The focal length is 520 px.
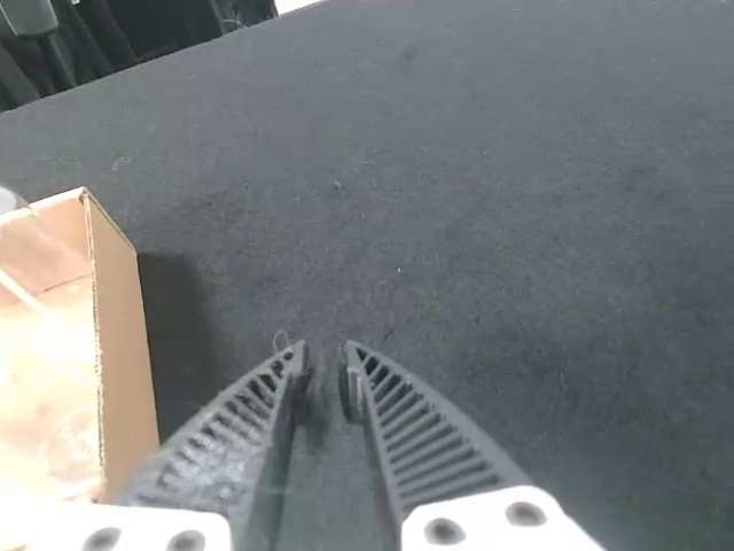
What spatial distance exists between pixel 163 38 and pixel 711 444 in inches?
54.34

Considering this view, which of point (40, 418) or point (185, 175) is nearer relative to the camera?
point (40, 418)

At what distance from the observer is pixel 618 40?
0.972 ft

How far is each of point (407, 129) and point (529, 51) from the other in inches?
3.55

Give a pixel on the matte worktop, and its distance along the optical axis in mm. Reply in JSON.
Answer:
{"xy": [516, 172], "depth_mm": 256}

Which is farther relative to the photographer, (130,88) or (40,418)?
(130,88)

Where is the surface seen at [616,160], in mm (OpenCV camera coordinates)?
(123, -53, 251)

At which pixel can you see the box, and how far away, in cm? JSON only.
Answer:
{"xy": [109, 333], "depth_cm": 19.5}

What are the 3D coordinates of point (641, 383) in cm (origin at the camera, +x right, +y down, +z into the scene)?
(10.5, 4.2, 19.5)

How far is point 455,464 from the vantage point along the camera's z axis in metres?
0.092

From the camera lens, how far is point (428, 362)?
0.212m

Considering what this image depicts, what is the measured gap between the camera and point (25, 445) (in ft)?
0.707

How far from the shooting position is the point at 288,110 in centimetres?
30.7

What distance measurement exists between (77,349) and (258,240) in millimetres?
95

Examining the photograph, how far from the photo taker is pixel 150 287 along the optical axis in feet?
0.834

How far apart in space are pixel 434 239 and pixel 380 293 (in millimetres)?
37

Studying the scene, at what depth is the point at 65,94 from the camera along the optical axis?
0.353 metres

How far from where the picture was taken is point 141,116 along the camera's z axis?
12.87 inches
